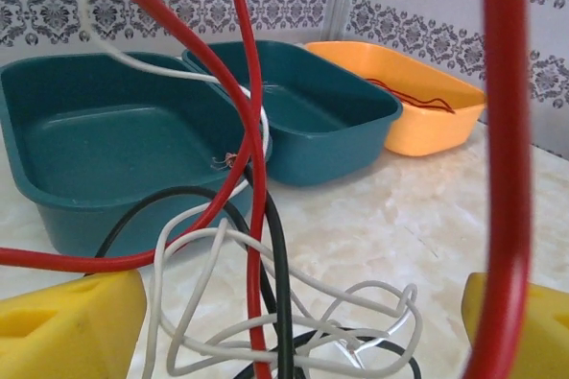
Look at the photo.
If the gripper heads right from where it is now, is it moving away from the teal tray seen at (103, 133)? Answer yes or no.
yes
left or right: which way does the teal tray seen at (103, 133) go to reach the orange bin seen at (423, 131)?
right
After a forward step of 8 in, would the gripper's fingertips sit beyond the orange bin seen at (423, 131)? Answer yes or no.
no
